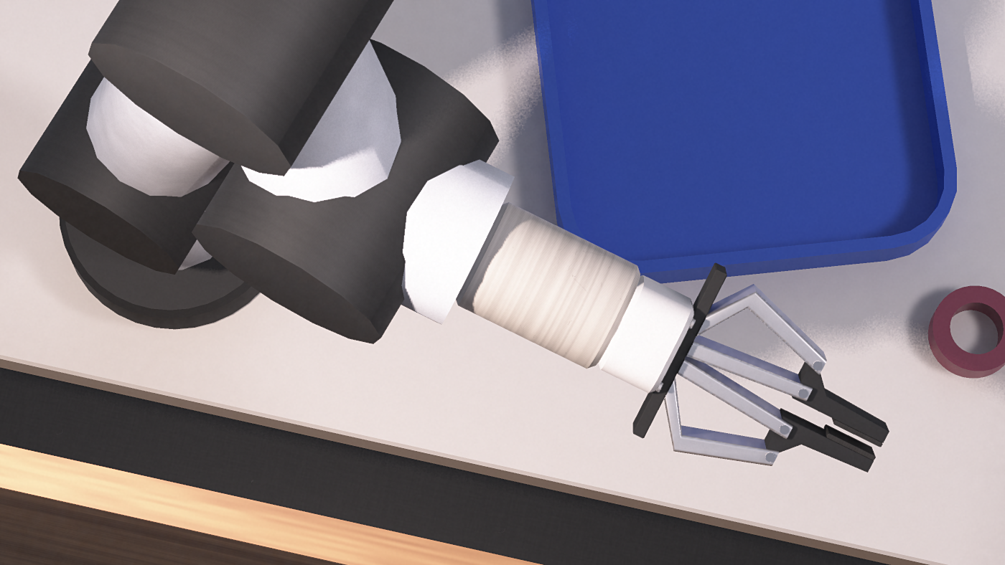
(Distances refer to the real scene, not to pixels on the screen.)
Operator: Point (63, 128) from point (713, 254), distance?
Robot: Straight line: 0.41 m.
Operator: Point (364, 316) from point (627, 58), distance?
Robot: Straight line: 0.51 m.
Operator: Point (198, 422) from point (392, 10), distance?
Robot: Straight line: 0.68 m.
